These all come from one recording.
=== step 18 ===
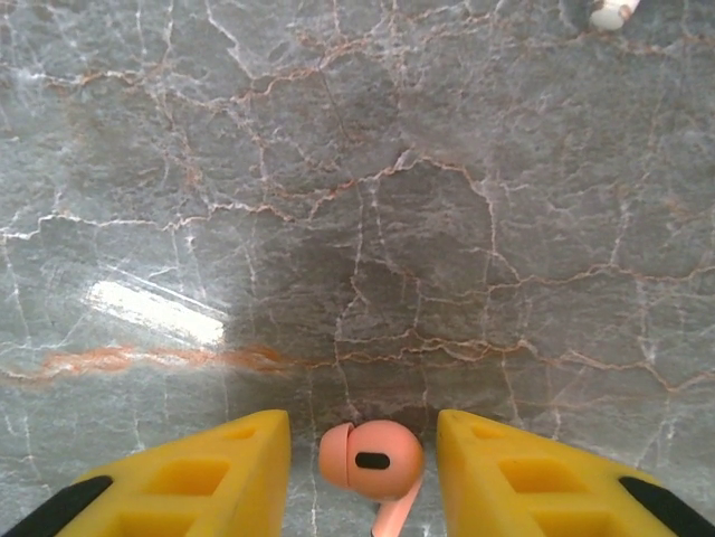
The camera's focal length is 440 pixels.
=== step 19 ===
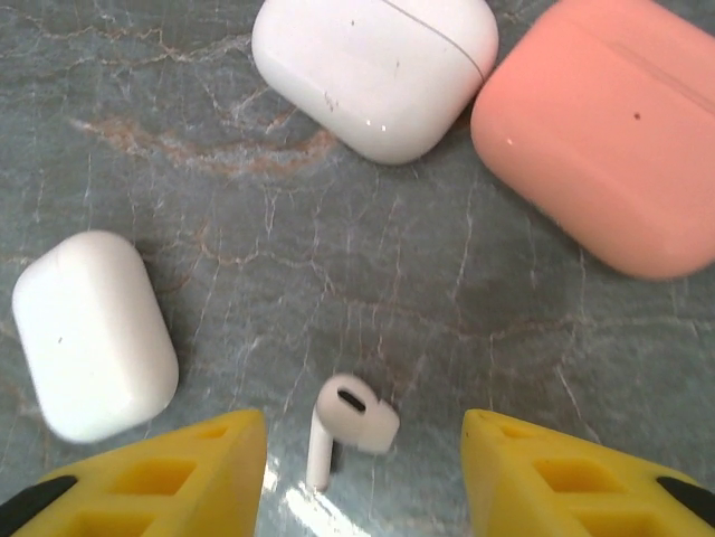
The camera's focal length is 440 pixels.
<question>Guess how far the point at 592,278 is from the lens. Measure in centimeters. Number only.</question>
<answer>10.3</answer>
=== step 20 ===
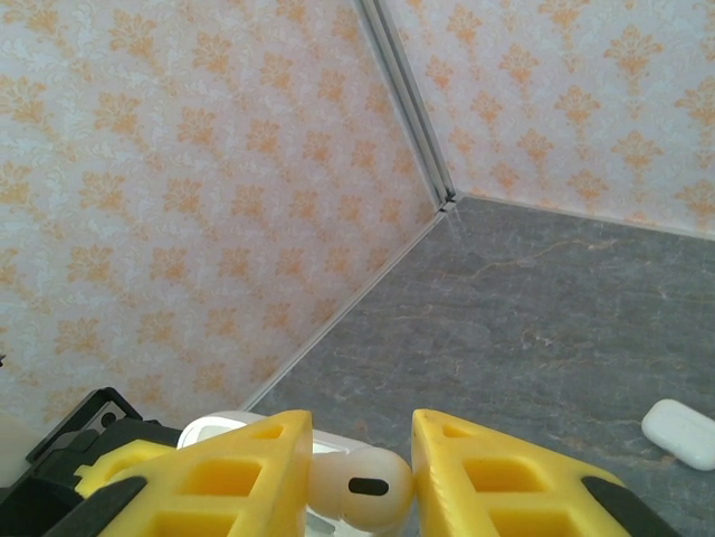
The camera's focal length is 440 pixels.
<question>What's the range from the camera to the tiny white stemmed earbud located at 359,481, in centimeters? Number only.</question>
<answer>9.1</answer>
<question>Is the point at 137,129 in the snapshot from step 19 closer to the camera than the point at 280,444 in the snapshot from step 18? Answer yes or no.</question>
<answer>no</answer>
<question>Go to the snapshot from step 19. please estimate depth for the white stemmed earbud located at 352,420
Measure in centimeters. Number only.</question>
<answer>10.7</answer>
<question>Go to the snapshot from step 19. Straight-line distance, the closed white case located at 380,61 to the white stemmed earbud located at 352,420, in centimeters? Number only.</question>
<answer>8.5</answer>
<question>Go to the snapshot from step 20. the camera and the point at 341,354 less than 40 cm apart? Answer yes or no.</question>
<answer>no</answer>
